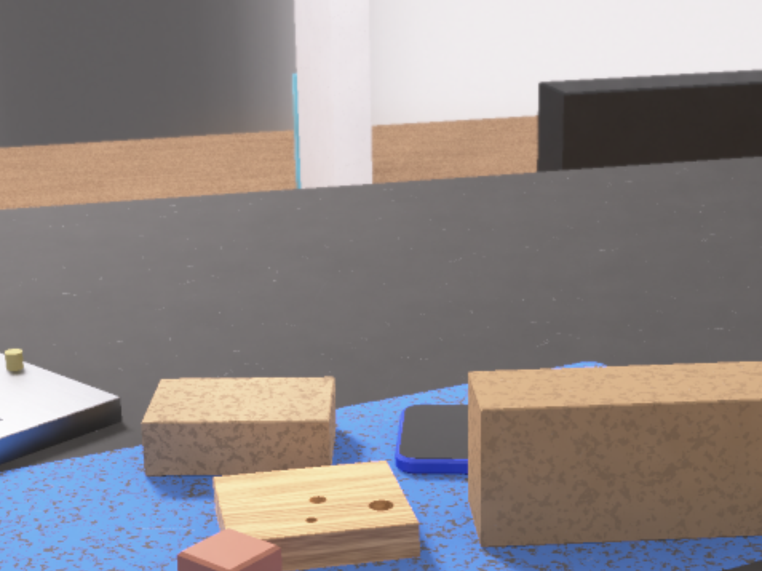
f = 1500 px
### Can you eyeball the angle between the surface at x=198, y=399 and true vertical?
90 deg

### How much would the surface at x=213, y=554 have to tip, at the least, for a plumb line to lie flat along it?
89 deg

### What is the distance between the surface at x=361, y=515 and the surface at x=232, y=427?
10.4 cm

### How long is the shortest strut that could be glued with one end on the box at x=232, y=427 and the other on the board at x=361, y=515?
2.6 cm

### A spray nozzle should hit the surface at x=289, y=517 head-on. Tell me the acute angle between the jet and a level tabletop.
90 deg

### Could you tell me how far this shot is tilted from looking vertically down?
73 deg

